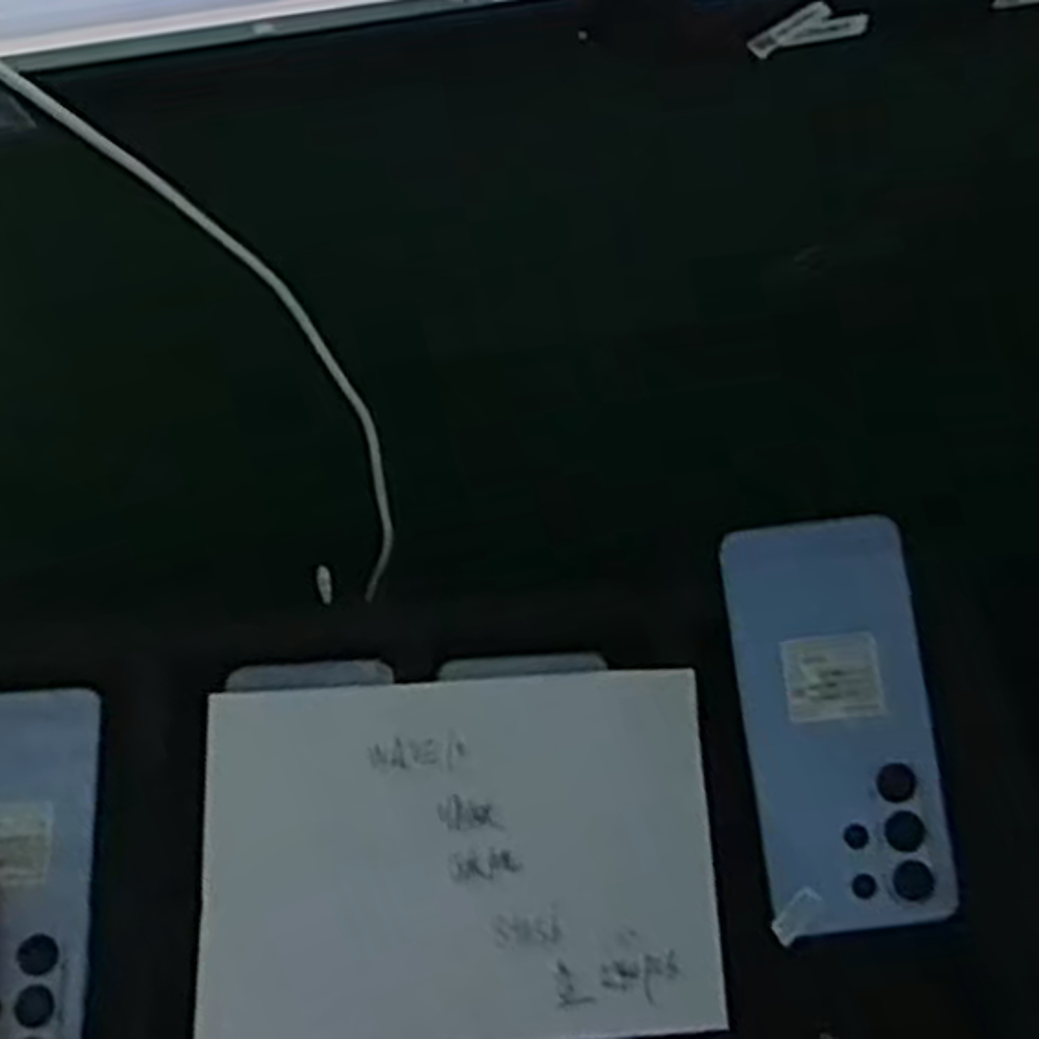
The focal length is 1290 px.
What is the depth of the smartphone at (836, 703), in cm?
55.2
